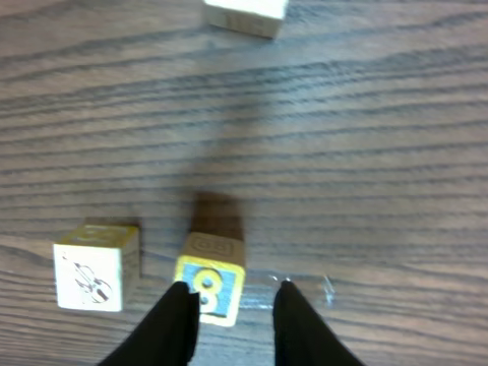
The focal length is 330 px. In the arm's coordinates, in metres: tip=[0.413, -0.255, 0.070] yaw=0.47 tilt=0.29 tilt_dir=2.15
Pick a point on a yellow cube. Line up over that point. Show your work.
Yellow cube: pixel (210, 285)
Spot straight below the gripper: (227, 226)
Offset right in the image ≈ -0.005 m
Offset up in the image ≈ -0.017 m
Image right, in the arm's axes = (cos(yaw), sin(yaw)) = (cos(0.47), sin(0.47)) = (0.892, 0.453)
Image up, in the arm's axes = (-sin(yaw), cos(yaw)) = (-0.453, 0.892)
Move = offset right * image right + offset up * image up = -0.005 * (0.892, 0.453) + (-0.017) * (-0.453, 0.892) = (0.003, -0.017) m
New position = tip + move = (0.413, -0.255) + (0.003, -0.017) = (0.416, -0.272) m
Distance to move = sqrt(0.003^2 + (-0.017)^2) = 0.017 m
Lined up before moving (within 0.02 m)? 0.017 < 0.02, so yes
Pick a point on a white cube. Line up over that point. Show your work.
White cube: pixel (92, 273)
Spot straight below the gripper: (227, 226)
Offset right in the image ≈ -0.058 m
Offset up in the image ≈ -0.014 m
Image right, in the arm's axes = (cos(yaw), sin(yaw)) = (cos(0.47), sin(0.47)) = (0.892, 0.453)
Image up, in the arm's axes = (-sin(yaw), cos(yaw)) = (-0.453, 0.892)
Move = offset right * image right + offset up * image up = -0.058 * (0.892, 0.453) + (-0.014) * (-0.453, 0.892) = (-0.045, -0.039) m
New position = tip + move = (0.413, -0.255) + (-0.045, -0.039) = (0.368, -0.294) m
Distance to move = sqrt((-0.045)^2 + (-0.039)^2) = 0.060 m
Lined up before moving (within 0.02 m)? 0.060 >= 0.02, so no
